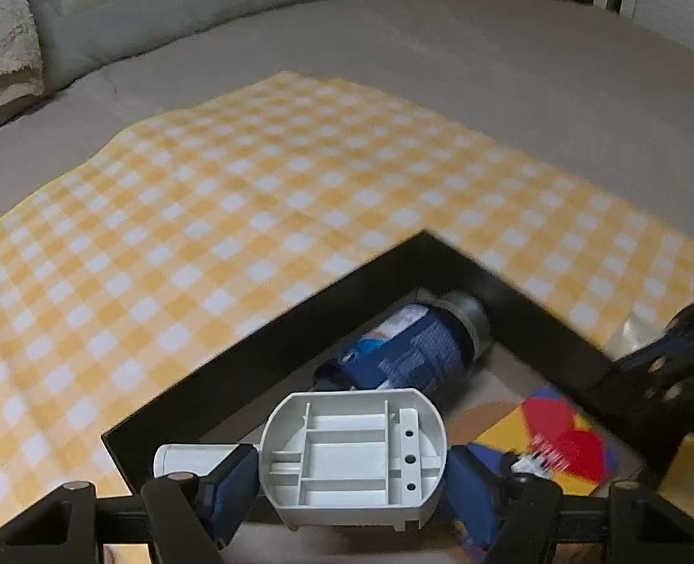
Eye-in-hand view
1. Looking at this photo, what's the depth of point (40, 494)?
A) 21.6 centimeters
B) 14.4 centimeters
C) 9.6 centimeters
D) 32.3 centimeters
A) 21.6 centimeters
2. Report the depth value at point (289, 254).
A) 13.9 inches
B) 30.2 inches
A) 13.9 inches
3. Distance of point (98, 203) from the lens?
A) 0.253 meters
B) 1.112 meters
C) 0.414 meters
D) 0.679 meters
C) 0.414 meters
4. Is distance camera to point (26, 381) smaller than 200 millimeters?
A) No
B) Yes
A) No
